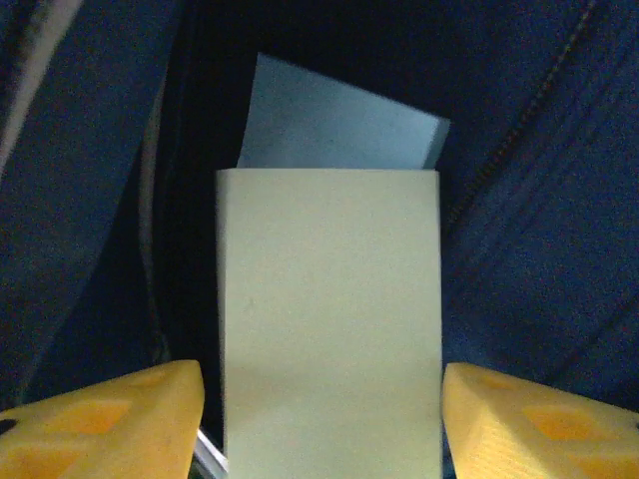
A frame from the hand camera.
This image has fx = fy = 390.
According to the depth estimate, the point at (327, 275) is 3.5in from the camera.
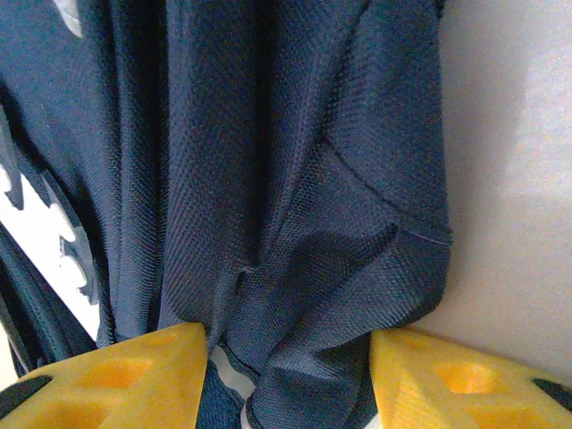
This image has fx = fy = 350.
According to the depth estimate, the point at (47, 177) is 5.0in from the camera.
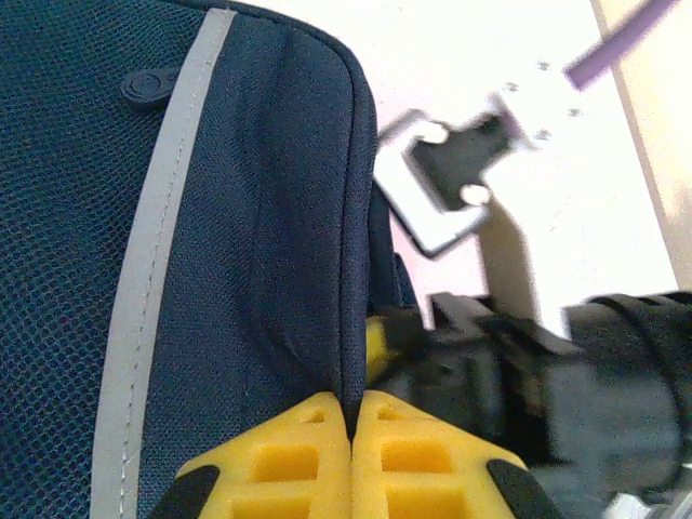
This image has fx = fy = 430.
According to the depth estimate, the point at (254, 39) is 5.3in from the camera.
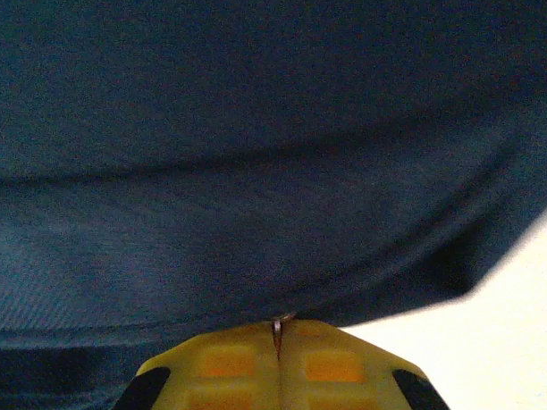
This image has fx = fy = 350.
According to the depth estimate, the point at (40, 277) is 2.9in from the camera.
